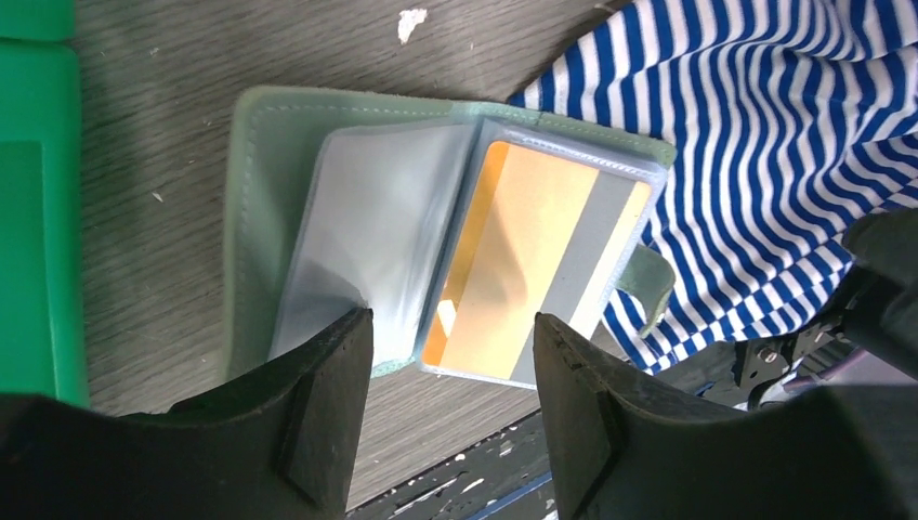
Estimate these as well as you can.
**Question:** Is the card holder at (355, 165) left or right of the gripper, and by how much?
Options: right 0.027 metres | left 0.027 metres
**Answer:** left 0.027 metres

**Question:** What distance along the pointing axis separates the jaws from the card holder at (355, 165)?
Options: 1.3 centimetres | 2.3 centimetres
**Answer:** 2.3 centimetres

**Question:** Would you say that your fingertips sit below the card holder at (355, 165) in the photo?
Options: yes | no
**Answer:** yes

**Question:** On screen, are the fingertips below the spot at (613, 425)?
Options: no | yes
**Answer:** no

